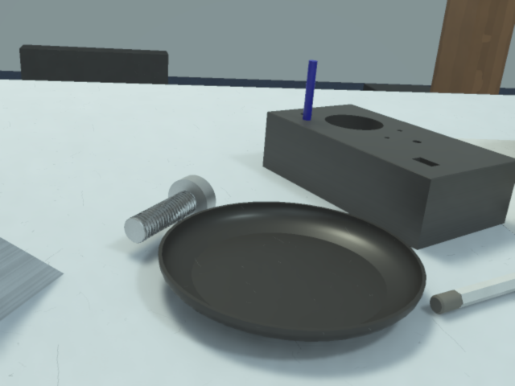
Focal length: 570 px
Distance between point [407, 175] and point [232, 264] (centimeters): 13
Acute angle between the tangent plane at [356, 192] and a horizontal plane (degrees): 90
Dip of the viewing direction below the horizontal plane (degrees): 22
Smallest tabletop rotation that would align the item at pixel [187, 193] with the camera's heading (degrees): 26
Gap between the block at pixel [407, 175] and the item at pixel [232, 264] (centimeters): 3
